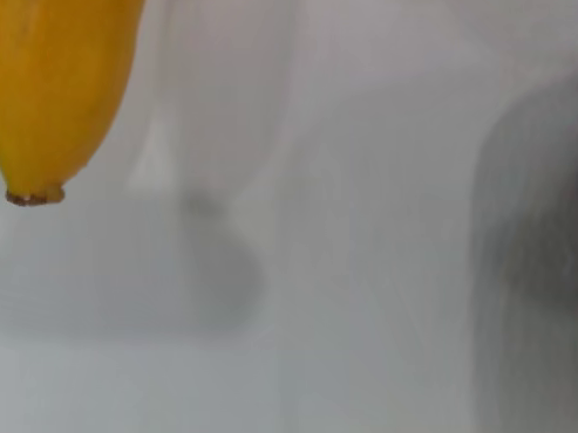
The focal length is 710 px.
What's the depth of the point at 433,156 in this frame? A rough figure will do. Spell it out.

two hundred eighty-one millimetres

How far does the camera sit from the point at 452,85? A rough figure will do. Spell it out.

two hundred eighty millimetres

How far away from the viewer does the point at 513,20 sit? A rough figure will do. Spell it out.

two hundred seventy-eight millimetres

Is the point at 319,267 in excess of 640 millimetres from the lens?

no

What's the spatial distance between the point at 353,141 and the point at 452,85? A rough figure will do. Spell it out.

forty-four millimetres

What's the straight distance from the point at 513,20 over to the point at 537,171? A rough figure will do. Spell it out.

fifty-nine millimetres

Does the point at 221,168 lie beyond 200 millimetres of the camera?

yes

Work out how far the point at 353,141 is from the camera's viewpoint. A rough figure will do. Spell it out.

two hundred eighty-two millimetres

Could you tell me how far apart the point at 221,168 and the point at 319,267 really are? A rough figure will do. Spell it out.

fifty-six millimetres

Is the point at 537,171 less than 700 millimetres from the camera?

yes

